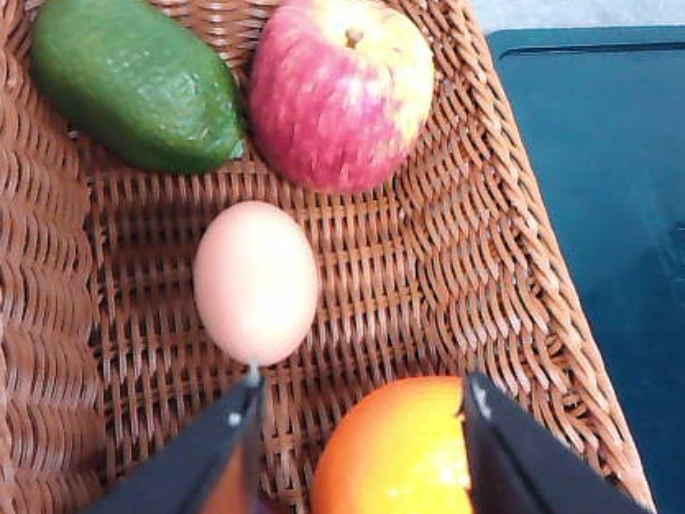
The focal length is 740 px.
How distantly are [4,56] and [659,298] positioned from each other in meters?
0.294

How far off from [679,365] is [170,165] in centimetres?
23.9

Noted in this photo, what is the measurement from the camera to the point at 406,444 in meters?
0.227

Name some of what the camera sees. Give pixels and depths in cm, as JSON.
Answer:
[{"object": "basket", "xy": [7, 319], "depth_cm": 22.2}]

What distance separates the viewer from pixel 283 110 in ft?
0.882

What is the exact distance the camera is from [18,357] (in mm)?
221

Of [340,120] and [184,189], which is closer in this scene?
[340,120]

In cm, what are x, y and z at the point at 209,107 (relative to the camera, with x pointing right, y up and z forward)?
(-4.9, 5.5, 27.3)

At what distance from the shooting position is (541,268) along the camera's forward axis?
10.58 inches

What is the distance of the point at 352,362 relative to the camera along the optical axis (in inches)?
11.59

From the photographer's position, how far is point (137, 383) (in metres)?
0.274

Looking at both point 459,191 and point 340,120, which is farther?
point 459,191

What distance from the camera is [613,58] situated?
0.406 meters

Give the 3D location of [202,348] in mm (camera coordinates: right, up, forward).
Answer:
(-52, -34, 283)

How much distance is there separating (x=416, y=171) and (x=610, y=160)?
4.72 inches

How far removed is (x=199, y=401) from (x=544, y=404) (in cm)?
12.4

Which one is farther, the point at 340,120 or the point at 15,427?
the point at 340,120

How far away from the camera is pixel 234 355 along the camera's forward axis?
0.258 metres
